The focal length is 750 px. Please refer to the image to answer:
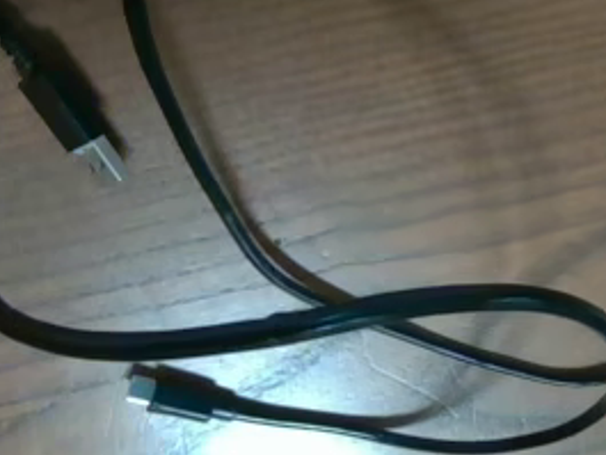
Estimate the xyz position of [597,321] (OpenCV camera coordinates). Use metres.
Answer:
(0.104, 0.033, 0.249)

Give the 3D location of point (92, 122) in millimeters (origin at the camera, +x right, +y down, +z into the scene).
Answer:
(-55, -28, 222)

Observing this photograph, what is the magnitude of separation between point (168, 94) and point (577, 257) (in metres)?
0.139

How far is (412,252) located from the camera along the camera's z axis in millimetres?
238

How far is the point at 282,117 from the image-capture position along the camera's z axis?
0.228 m

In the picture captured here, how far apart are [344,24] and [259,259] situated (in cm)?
7.4

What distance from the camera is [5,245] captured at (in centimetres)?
22.6

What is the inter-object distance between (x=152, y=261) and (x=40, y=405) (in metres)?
0.054

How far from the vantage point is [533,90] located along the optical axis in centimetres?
23.4

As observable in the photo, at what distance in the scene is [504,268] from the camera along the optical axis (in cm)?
24.2

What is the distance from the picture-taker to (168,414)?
23.8 centimetres

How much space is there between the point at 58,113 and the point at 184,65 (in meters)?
0.035

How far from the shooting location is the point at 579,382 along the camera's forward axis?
0.828 ft

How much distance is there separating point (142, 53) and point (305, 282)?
79 mm

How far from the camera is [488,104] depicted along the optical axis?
23.3cm

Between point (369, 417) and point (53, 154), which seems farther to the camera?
point (369, 417)

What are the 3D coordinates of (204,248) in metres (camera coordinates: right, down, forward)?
(-0.028, 0.007, 0.232)

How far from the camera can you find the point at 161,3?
0.721 feet

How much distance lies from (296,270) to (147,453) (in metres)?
0.073
